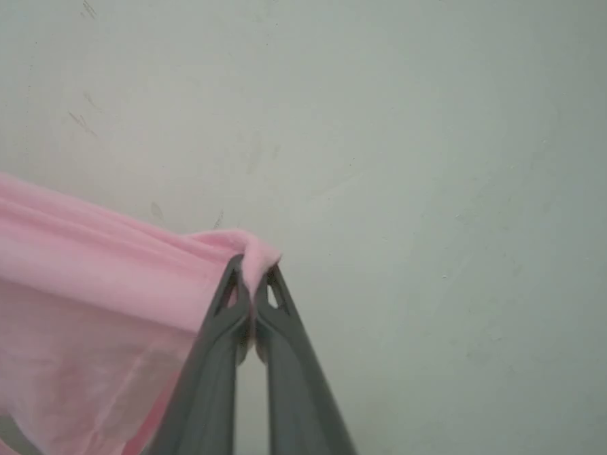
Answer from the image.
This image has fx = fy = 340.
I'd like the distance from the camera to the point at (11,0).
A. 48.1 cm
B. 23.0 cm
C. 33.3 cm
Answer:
B
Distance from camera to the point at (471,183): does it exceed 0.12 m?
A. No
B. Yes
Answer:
B
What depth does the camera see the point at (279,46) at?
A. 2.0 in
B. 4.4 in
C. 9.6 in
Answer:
C
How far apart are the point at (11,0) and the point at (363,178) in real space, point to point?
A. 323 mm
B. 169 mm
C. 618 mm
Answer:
A
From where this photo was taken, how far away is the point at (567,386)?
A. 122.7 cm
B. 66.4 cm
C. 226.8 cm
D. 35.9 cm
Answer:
D
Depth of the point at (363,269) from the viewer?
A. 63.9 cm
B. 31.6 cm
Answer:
B
